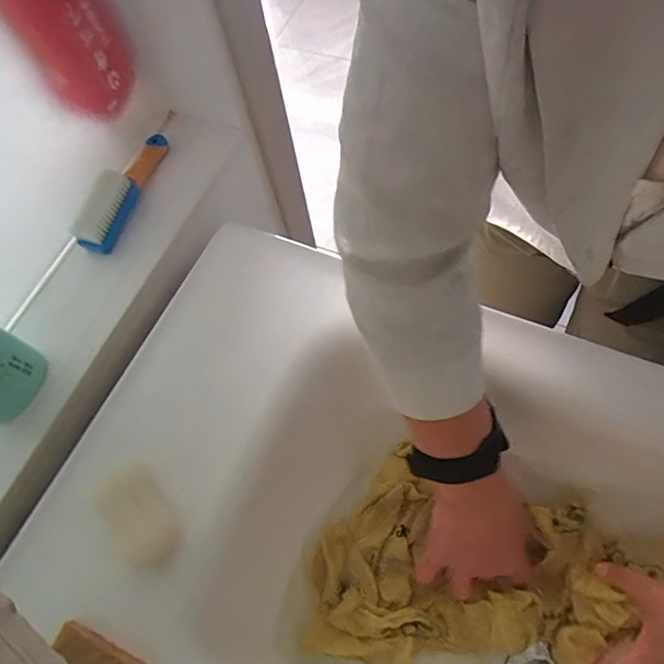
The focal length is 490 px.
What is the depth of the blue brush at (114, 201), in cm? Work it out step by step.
Opposite edges: (157, 133), (91, 252)
Actual size parallel to the image plane ≈ 14.1 cm
Size in the image = √((157 − 91)² + (252 − 133)²) = 136 px
Depth = focal length × actual size ÷ size in the image = 490 × 14.1 ÷ 136 = 50.8 cm
